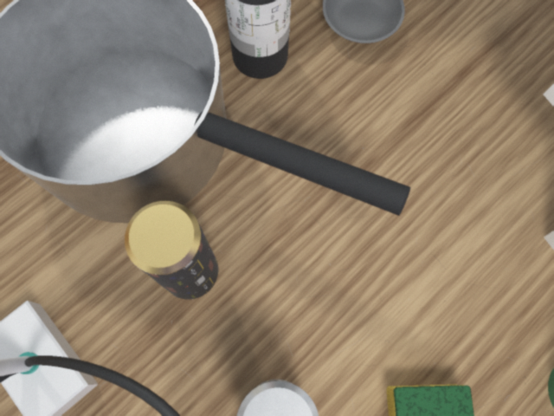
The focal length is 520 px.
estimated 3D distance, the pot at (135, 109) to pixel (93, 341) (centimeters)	23
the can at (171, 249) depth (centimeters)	36
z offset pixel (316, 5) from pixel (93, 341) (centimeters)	11
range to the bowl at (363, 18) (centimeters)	57
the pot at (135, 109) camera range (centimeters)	53
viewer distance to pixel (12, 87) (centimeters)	48
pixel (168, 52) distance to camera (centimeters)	55
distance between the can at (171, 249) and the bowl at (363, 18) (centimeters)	36
